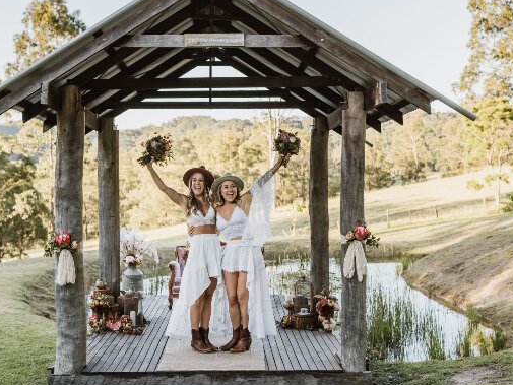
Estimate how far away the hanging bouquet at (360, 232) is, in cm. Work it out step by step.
Edges: (345, 237), (378, 237)
True size ≈ 33.7 cm
Size in pixels = 378 - 345 = 33 px
Focal length ≈ 610 px
Distance = focal length * true size / size in pixels = 610 * 33.7 / 33 = 622.9 cm
